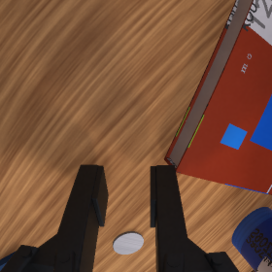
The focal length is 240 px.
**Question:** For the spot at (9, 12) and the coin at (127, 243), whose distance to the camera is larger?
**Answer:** The coin at (127, 243)

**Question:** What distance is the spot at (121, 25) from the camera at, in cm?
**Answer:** 10.2 centimetres

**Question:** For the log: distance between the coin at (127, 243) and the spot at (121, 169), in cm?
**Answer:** 5.7 centimetres

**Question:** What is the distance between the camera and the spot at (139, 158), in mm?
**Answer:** 130 millimetres

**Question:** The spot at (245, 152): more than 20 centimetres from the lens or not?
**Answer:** No

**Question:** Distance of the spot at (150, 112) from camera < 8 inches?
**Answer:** Yes

